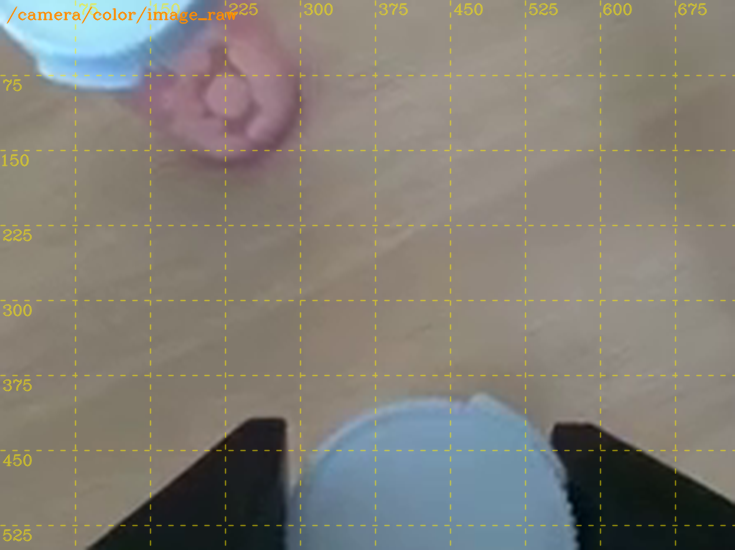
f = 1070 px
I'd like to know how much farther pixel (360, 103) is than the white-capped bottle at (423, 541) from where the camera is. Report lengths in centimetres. 6.9
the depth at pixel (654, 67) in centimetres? 16.2
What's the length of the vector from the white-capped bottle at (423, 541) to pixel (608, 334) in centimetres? 7.0
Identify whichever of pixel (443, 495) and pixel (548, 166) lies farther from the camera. pixel (548, 166)
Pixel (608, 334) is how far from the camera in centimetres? 15.8
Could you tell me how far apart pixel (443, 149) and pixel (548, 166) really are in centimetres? 1.6
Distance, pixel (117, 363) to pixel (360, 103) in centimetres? 5.6
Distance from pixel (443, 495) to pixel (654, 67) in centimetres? 9.0
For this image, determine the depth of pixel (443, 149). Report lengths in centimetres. 16.4
